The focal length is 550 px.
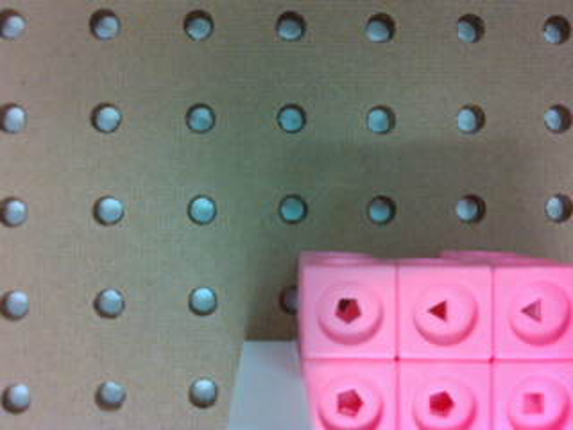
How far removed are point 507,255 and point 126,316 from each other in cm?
10.3

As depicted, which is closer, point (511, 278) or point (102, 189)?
point (511, 278)

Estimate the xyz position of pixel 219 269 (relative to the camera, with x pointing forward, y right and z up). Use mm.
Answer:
(151, -19, -15)

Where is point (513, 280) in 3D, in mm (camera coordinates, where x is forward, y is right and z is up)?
(113, 46, -13)

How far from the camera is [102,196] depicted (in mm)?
149

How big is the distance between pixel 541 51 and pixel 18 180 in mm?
148

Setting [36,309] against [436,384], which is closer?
[436,384]

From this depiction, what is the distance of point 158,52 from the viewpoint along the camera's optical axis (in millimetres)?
149

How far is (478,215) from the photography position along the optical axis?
0.520 ft

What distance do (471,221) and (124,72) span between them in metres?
0.105

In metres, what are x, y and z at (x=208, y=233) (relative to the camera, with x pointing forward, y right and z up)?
(0.151, -0.022, -0.005)

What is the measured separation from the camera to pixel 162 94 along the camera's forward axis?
14.9cm

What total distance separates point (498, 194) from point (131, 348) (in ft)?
0.362

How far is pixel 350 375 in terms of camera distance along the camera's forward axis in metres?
0.111

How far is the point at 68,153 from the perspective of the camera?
148mm

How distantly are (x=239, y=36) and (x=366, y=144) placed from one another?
0.150ft

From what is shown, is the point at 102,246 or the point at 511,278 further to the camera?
the point at 102,246

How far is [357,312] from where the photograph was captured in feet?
0.369

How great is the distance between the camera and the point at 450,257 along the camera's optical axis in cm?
14.6

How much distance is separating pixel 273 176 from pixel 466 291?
0.062 metres

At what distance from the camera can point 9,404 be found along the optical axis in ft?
0.484
